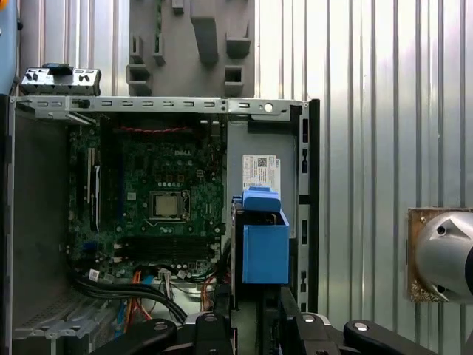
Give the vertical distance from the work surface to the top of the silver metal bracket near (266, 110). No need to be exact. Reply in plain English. It reaches 17 centimeters.
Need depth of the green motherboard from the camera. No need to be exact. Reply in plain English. Looks like 46 centimeters.
